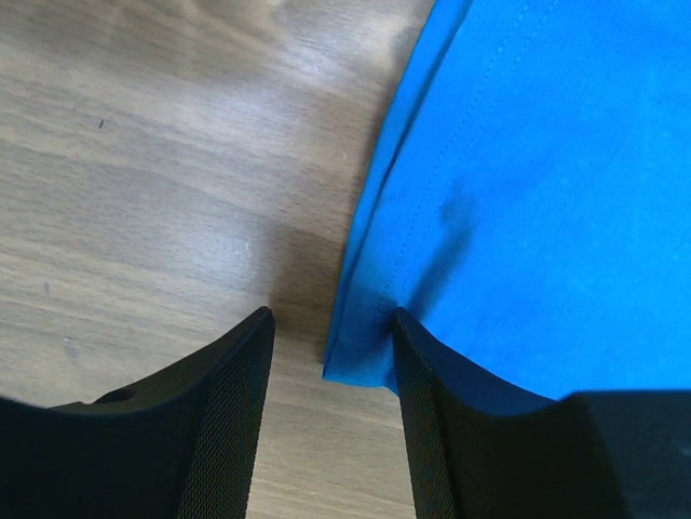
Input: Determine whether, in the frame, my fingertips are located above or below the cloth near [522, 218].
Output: Below.
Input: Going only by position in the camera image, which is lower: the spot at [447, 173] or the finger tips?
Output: The finger tips.
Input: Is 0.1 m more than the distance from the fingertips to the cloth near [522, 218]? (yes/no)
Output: Yes.
